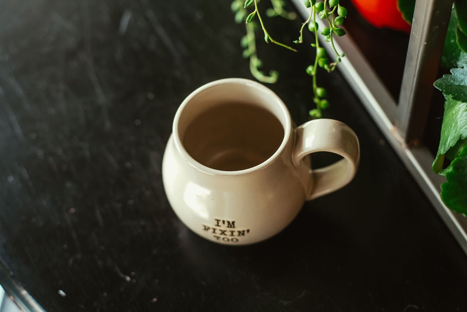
How wide is the mug rim seen at (x=232, y=172) from the gripper's point of view in inches? Answer in a sentence. The width of the mug rim seen at (x=232, y=172) is 3 inches.
How much distance separates the camera from the mug handle seen at (x=330, y=143) in inches? Answer in a sentence. The camera sees the mug handle seen at (x=330, y=143) at a depth of 20 inches.
Depth estimate for the green plant stem seen at (x=316, y=62), please. Measure in inches. Answer in a sentence. From where the picture was taken, the green plant stem seen at (x=316, y=62) is about 23 inches away.
